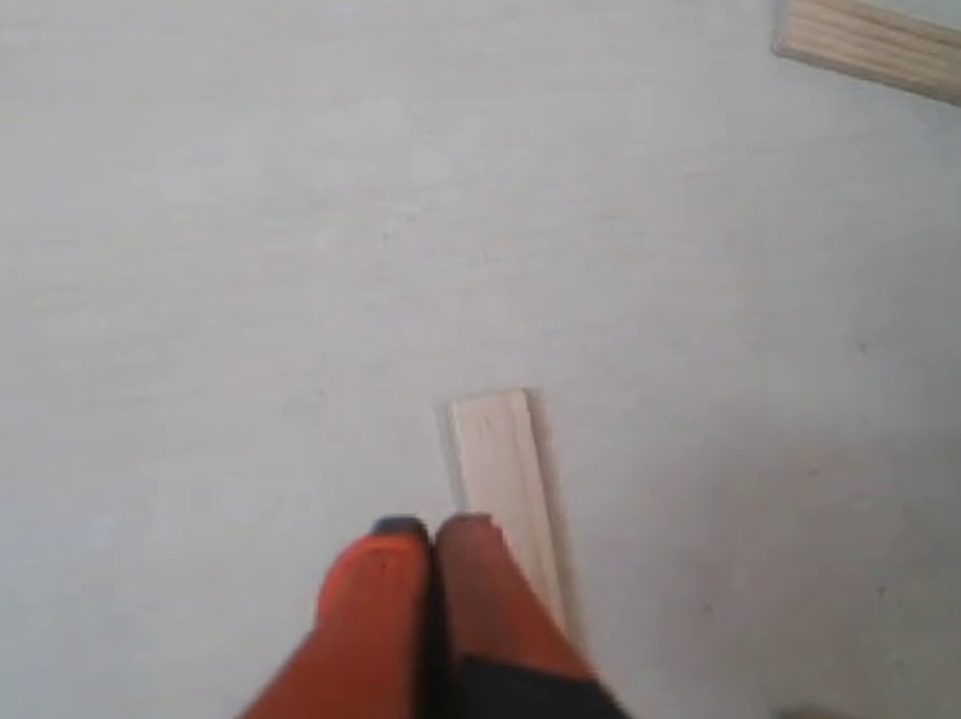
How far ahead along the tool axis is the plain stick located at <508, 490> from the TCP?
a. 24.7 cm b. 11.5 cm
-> b. 11.5 cm
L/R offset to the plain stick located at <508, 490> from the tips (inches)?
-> 0.7 in to the right
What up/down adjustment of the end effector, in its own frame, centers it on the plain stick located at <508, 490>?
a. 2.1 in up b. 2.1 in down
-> b. 2.1 in down
